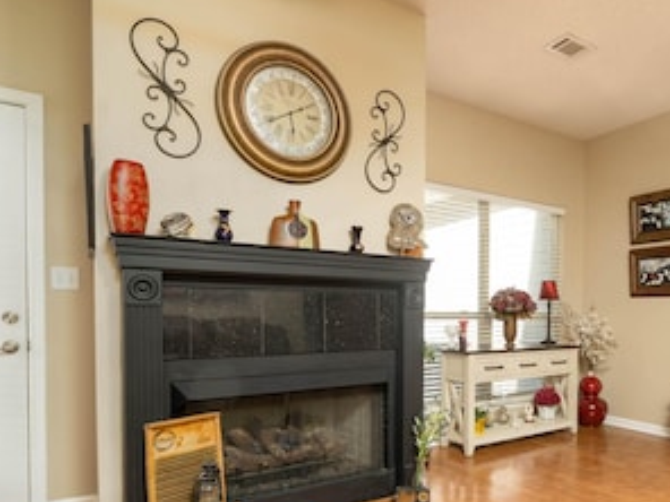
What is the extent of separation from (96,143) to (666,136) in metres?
3.95

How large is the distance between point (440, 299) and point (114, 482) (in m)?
2.48

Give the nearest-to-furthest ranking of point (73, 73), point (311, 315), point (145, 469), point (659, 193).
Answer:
point (145, 469) → point (311, 315) → point (73, 73) → point (659, 193)

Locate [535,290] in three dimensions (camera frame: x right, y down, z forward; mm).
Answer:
(1867, 373, 4307)

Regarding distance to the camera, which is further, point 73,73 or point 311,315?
point 73,73

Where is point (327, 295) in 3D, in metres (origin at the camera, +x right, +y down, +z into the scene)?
(0.01, 0.25, 2.65)

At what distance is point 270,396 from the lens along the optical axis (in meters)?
2.56

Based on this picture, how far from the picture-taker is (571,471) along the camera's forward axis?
281 cm

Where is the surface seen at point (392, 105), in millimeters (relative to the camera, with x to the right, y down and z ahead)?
(378, -779, 2929)

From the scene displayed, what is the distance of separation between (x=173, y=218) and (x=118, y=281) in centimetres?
34

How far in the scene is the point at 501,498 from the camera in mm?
2477

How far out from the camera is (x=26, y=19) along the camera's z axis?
10.0 feet

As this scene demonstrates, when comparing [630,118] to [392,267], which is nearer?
[392,267]

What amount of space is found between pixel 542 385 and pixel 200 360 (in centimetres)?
288

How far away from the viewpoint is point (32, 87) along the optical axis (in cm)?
303

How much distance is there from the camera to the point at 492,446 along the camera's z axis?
350cm

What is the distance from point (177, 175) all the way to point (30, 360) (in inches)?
48.5

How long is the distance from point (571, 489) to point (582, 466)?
464 mm

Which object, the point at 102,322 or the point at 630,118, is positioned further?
the point at 630,118

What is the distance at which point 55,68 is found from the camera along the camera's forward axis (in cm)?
308

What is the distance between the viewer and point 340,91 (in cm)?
281

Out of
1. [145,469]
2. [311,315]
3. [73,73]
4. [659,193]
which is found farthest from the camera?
[659,193]

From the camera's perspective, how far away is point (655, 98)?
11.8ft
